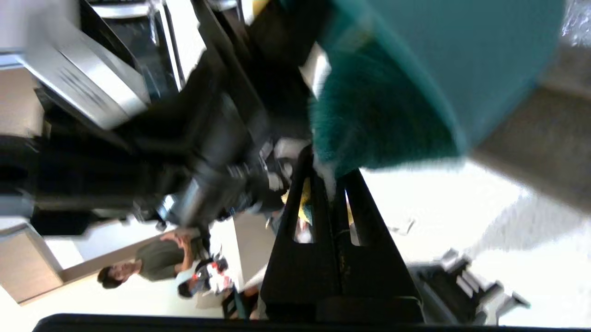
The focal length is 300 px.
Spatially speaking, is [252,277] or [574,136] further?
[252,277]

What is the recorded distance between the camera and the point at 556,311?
9.00 inches

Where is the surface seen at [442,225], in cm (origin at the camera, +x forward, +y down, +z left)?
(30.1, 6.0, -14.9)

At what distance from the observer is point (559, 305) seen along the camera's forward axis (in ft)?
0.74

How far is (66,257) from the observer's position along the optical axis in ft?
9.76

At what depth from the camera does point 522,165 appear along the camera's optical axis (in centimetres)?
23.7

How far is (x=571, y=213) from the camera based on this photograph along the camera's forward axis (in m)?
0.20

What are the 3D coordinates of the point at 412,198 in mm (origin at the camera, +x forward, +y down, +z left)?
(328, 36, -129)

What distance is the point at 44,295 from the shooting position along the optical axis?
2781 mm

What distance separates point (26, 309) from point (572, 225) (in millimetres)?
3805

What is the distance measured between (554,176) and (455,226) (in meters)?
0.09

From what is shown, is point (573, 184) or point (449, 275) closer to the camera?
point (573, 184)

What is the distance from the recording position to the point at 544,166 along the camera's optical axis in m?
0.23

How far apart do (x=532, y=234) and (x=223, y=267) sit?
69.42 inches

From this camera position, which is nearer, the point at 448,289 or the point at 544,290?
the point at 544,290

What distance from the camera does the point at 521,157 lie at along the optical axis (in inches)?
9.69
